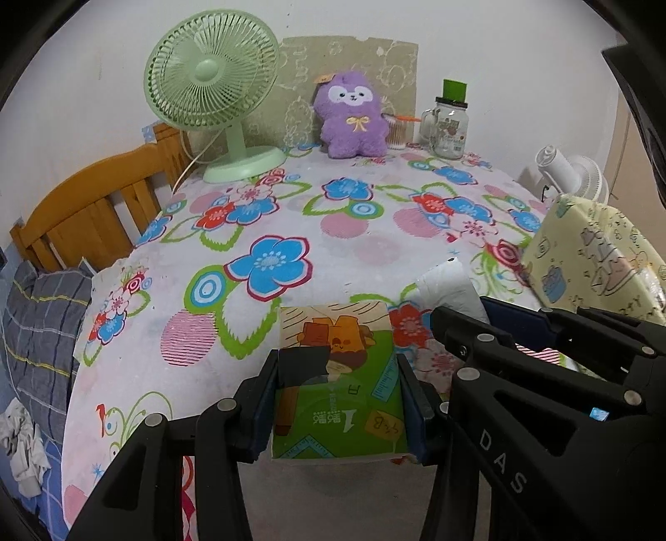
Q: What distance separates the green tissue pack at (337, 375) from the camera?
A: 0.097 m
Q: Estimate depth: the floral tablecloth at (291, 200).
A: 0.329 m
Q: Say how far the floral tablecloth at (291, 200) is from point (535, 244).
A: 0.298 m
